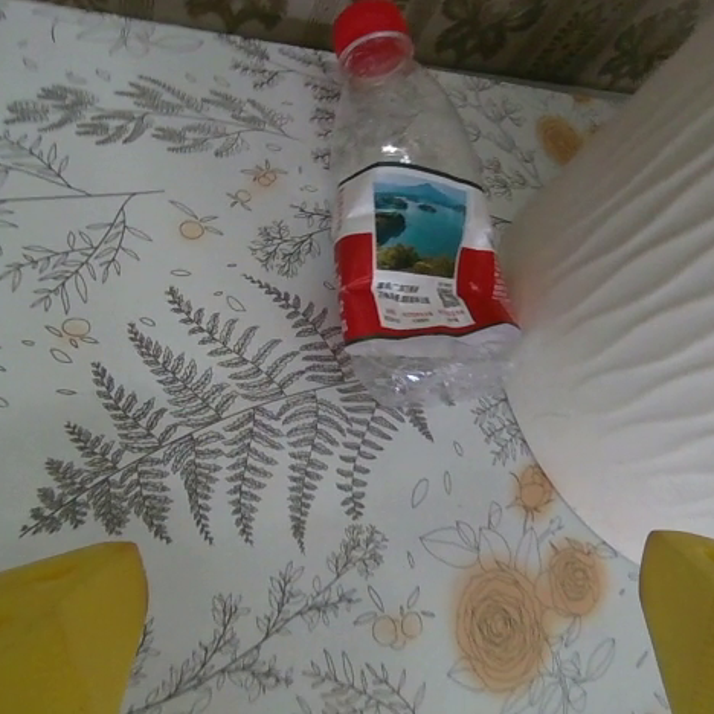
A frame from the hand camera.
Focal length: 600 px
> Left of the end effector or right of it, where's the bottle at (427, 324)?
right
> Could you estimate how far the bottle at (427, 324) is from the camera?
roughly 21.8 centimeters
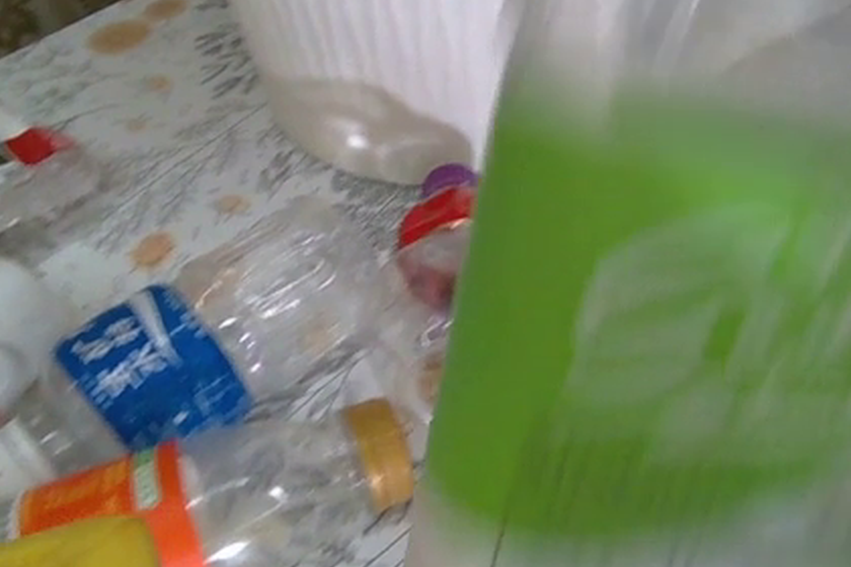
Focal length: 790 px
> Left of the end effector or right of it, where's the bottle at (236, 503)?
left
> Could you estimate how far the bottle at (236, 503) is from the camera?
roughly 26.0 centimeters
